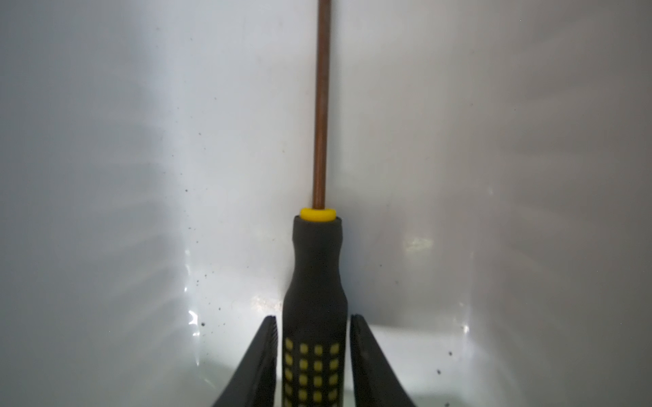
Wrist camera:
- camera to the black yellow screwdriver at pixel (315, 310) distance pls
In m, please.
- 0.085 m
